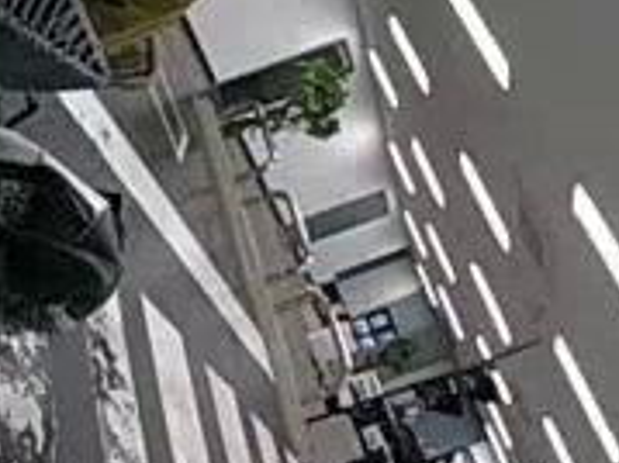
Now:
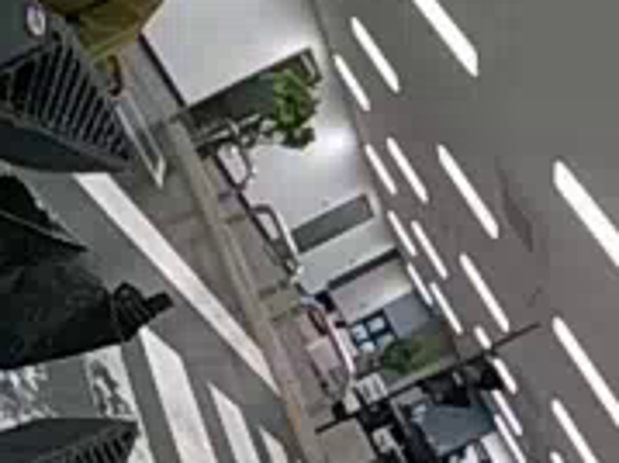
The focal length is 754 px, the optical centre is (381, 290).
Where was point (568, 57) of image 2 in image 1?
[600, 82]
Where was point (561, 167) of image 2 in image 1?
[580, 191]
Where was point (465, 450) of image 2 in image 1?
[453, 457]
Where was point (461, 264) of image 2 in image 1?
[470, 272]
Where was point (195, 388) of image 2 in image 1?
[191, 365]
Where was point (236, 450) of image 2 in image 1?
[225, 430]
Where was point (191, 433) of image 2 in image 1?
[182, 409]
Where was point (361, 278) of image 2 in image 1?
[370, 272]
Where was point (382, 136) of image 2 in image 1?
[407, 135]
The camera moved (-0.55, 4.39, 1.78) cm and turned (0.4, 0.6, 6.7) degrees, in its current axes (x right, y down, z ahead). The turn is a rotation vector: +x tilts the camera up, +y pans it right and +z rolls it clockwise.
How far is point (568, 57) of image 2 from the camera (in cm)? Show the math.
Match in image 1: (600, 82)
Lens distortion: small
With the camera's turn undone = (600, 82) rotated by (-0.4, -0.6, -6.7) degrees = (566, 65)
Shift in y = 65 − 57 = 8 px, too small to triangulate
Depth ≈ 410.9 cm
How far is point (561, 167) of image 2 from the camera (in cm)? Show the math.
Match in image 1: (580, 191)
Lens distortion: small
With the camera's turn undone = (580, 191) rotated by (-0.4, -0.6, -6.7) degrees = (559, 175)
Shift in y = 175 − 167 = 8 px, too small to triangulate
Depth ≈ 493.7 cm
